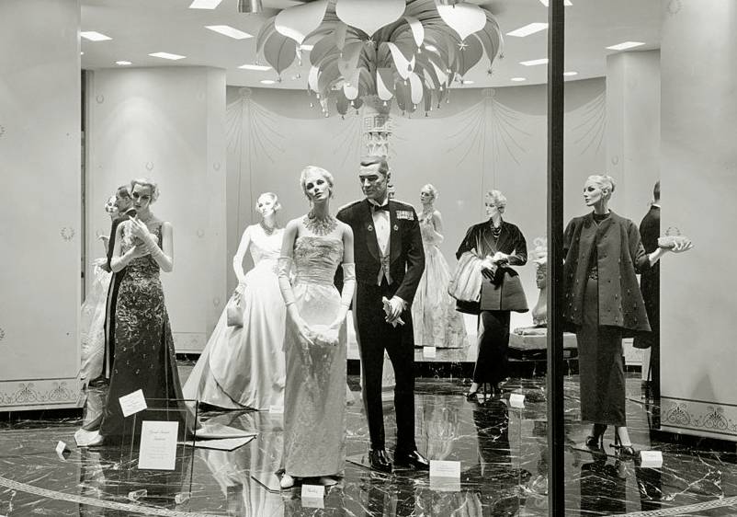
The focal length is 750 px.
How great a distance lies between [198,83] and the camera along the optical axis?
7.19m

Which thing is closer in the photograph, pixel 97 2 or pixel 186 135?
pixel 97 2

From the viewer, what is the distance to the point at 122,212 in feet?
15.9

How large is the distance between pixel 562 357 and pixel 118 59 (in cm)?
695

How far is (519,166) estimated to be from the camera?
743cm

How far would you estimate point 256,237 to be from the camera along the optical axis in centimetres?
570

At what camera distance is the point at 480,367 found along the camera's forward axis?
5758 millimetres

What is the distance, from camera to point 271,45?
5.07 m

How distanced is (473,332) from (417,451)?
11.3ft

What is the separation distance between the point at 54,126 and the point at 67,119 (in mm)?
104

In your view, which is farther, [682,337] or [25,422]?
[25,422]

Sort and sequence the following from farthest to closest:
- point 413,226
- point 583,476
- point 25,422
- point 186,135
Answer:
point 186,135 → point 25,422 → point 413,226 → point 583,476

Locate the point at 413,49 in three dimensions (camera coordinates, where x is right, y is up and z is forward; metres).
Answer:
(0.29, 1.35, 4.83)

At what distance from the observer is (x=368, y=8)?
4.30 meters

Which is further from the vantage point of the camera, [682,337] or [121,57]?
[121,57]

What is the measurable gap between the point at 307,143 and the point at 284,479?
4.42 m

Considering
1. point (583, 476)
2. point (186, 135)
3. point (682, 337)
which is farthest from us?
point (186, 135)

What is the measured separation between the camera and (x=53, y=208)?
17.2ft

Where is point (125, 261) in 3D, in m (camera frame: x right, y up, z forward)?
(-1.37, -0.02, 4.23)

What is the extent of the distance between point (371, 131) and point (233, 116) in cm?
274

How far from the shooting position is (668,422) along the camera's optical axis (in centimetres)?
269

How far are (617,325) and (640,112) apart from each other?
4.30ft

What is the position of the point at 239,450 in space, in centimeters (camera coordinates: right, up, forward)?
(-75, -111, 433)
